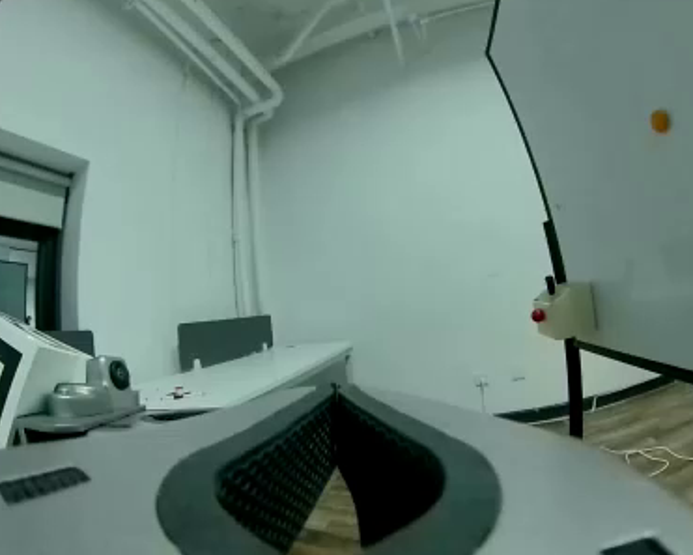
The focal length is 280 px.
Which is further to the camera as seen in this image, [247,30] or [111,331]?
[247,30]

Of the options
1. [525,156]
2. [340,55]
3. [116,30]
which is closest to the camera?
[116,30]

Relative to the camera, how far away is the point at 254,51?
2.048m

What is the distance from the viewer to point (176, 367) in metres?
1.526

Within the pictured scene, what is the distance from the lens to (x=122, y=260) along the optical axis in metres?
1.243

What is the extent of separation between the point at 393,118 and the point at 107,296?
2297 millimetres

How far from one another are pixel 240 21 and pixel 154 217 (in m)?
1.945

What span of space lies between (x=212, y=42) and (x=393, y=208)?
1.888m

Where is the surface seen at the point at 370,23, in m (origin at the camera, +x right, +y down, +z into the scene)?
(0.232, -2.106, 1.796)

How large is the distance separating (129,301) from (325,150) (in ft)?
6.004

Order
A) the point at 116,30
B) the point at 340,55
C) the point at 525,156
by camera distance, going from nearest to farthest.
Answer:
the point at 116,30 → the point at 525,156 → the point at 340,55

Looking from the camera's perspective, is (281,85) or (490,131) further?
(281,85)

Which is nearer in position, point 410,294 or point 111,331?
point 111,331

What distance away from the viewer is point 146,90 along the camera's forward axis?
51.64 inches

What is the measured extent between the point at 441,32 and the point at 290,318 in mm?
2856

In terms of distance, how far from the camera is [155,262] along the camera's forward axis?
4.757 feet

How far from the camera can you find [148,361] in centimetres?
134.8

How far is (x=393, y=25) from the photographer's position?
170.1cm

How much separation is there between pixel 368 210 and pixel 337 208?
0.860ft

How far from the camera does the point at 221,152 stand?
6.555 feet

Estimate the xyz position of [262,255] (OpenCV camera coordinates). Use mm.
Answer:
(-717, -183, 2336)

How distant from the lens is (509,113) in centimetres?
178.4

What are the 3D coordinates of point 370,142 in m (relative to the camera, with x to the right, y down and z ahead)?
(0.205, -1.081, 2.106)
